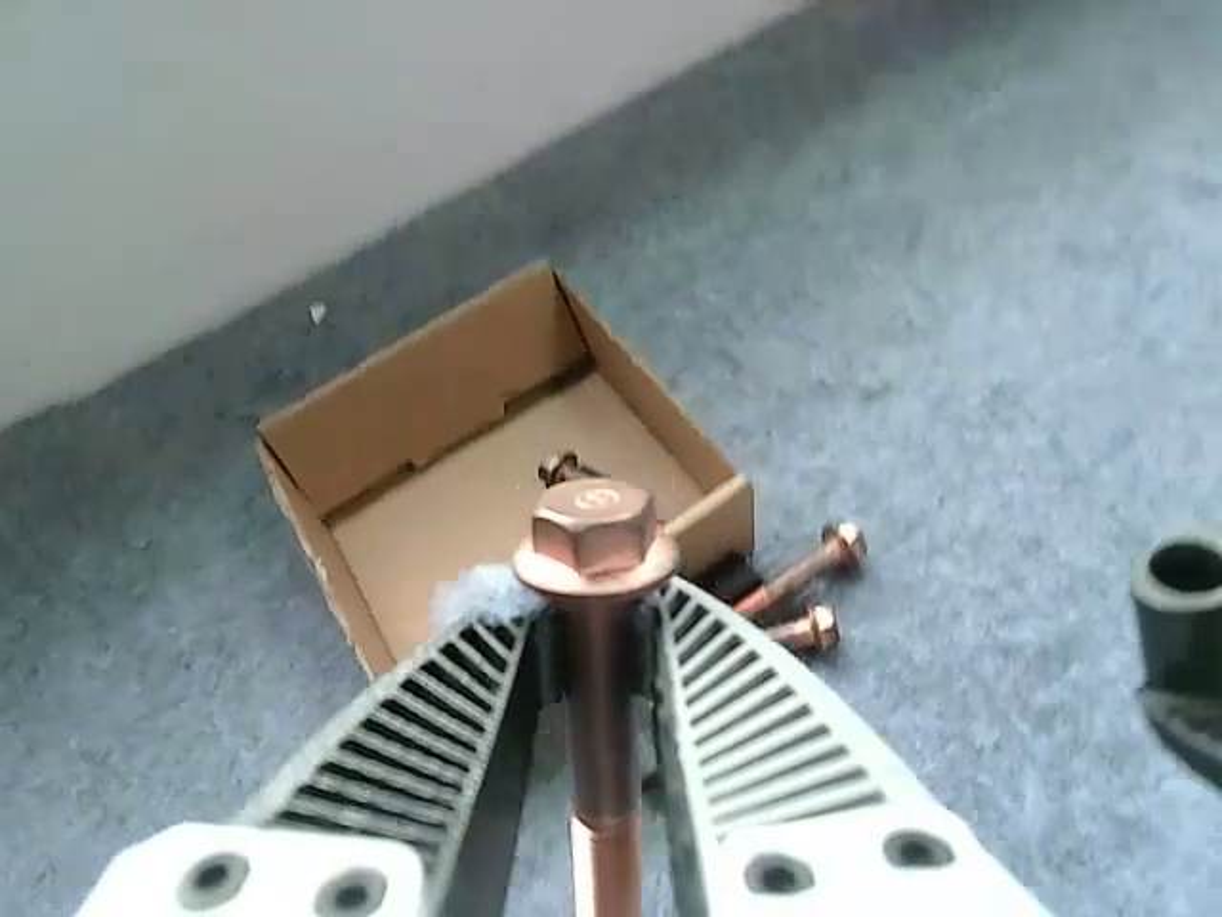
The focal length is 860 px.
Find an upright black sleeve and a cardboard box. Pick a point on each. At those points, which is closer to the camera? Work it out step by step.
Upright black sleeve: at (1179, 610), depth ≈ 14.2 cm
Cardboard box: at (411, 390), depth ≈ 39.0 cm
Comparison: 14.2 < 39.0
Closer: upright black sleeve
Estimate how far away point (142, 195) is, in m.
0.432
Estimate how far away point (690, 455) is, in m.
0.367
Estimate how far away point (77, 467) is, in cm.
44.9
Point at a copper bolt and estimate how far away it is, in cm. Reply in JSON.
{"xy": [594, 574], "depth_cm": 11.1}
